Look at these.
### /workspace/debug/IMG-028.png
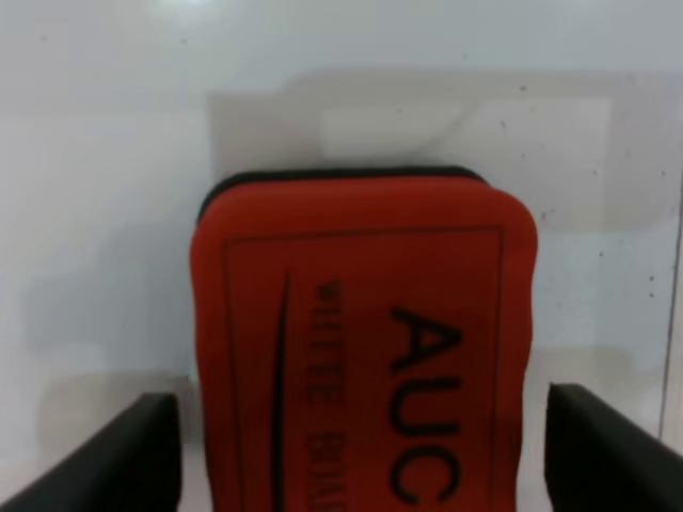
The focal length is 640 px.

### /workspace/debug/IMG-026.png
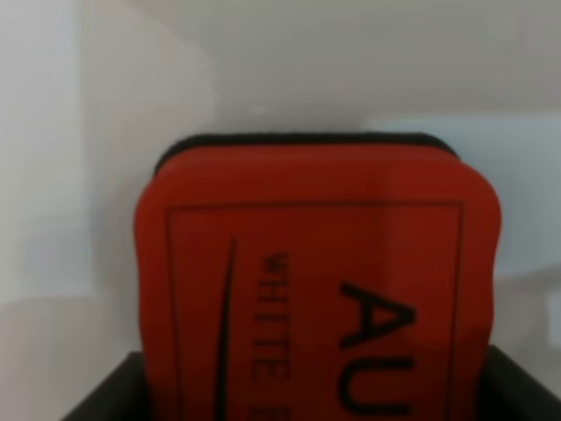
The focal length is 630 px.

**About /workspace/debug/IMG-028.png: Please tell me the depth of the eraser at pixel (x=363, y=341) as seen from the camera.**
I'd estimate 11.6 cm.

